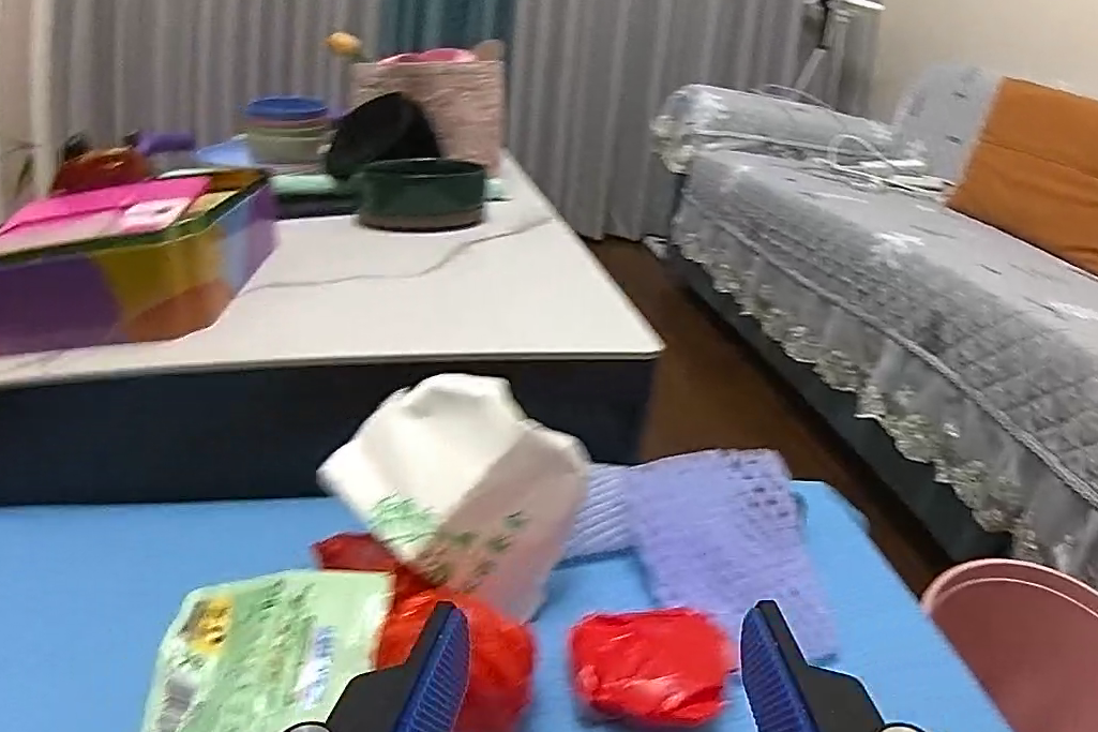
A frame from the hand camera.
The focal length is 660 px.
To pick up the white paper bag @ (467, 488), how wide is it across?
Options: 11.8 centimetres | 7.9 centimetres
11.8 centimetres

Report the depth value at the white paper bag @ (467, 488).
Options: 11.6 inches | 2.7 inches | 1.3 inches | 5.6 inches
11.6 inches

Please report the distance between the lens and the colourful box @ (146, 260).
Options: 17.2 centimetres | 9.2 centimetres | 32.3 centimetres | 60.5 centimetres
32.3 centimetres

